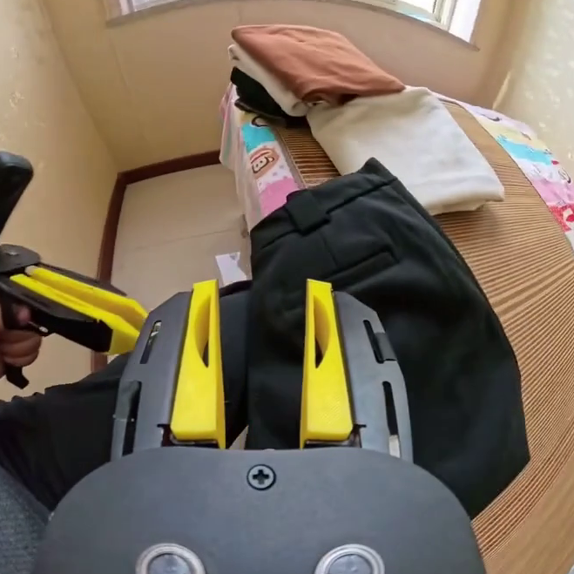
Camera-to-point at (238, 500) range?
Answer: About 1.5 inches.
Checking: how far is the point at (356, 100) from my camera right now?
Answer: About 11.7 inches.
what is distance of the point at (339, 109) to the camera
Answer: About 11.8 inches.
